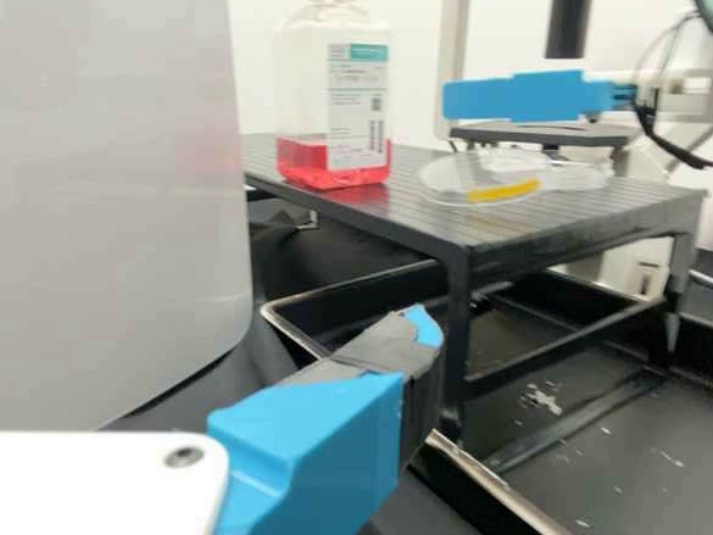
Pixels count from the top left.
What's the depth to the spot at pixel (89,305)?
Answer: It's about 34.2 centimeters away.
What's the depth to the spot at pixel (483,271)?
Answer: It's about 27.1 centimeters away.
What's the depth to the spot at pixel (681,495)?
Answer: It's about 32.0 centimeters away.
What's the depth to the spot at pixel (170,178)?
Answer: It's about 36.9 centimeters away.
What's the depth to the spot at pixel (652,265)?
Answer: It's about 53.9 centimeters away.
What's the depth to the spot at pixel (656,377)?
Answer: It's about 43.0 centimeters away.
